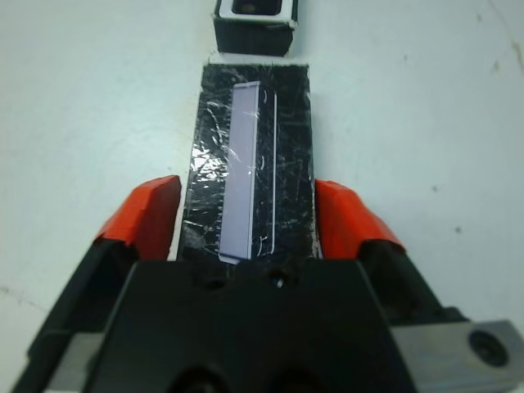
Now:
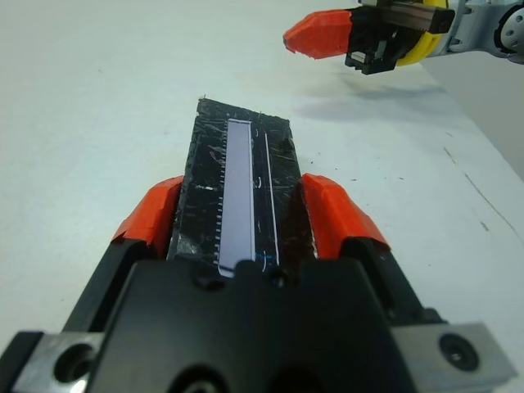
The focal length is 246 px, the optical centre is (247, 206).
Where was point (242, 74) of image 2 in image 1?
out of view
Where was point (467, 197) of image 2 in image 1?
[474, 17]
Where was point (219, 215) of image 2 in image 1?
moved
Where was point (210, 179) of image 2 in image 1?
moved
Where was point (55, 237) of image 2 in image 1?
[122, 27]
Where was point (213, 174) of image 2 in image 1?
moved
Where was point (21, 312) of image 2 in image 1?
[109, 68]
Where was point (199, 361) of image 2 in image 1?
on the gripper
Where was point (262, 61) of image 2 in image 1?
out of view
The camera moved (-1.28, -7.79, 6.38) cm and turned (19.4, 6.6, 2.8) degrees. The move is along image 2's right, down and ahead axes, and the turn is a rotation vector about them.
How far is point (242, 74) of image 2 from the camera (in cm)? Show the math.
In image 1: out of view, so can't triangulate
Estimated depth ≈ 26.8 cm
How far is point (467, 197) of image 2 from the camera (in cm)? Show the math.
In image 1: (474, 17)
Lens distortion: too large to triangulate
Estimated depth ≈ 17.8 cm
